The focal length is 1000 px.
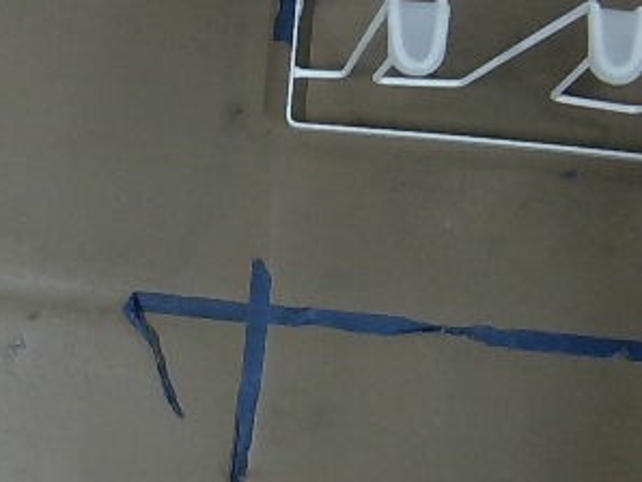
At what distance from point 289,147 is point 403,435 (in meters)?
0.153

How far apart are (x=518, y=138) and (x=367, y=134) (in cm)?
7.3

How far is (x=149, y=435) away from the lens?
0.490m

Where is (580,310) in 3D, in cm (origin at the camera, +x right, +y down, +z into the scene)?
(12.6, 3.4, 50.1)

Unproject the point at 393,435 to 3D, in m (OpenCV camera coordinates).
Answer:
(0.035, 0.096, 0.496)

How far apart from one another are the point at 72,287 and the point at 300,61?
15.9 cm

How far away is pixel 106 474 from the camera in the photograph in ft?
1.605

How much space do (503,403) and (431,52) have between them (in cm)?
22.3

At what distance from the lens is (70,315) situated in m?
0.489

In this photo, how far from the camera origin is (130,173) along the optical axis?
49.1cm

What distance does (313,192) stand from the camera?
1.626ft

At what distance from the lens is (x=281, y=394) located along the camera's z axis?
49.4cm

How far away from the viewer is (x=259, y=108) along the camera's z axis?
495 mm

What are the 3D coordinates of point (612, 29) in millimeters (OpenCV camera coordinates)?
(96, -70, 339)

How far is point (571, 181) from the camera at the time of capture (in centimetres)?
50.2

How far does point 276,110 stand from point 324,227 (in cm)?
6.2

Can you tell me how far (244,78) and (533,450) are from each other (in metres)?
0.231

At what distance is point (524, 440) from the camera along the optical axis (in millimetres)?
499
